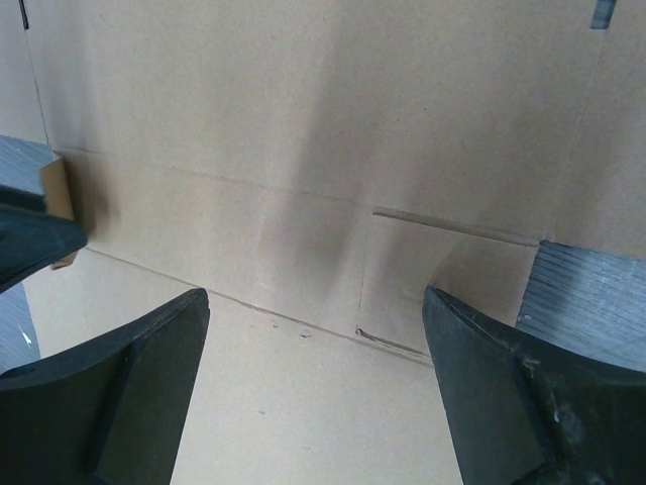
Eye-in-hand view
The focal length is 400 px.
Prompt: Tell me which of the spot at (x=121, y=456) and the spot at (x=394, y=427) is more distant from the lens.
Response: Looking at the spot at (x=121, y=456) and the spot at (x=394, y=427), the one further back is the spot at (x=394, y=427).

Prompt: Is the camera more than 30 cm away from the spot at (x=278, y=359)? (yes/no)
Response: no

Prompt: What distance separates the spot at (x=40, y=53) from the camera in centimetres?
Response: In this image, the depth of the spot at (x=40, y=53) is roughly 20.7 cm.

Prompt: Give me the depth of the spot at (x=329, y=271). (Unit: centimetres)
Response: The spot at (x=329, y=271) lies at roughly 16.7 cm from the camera.

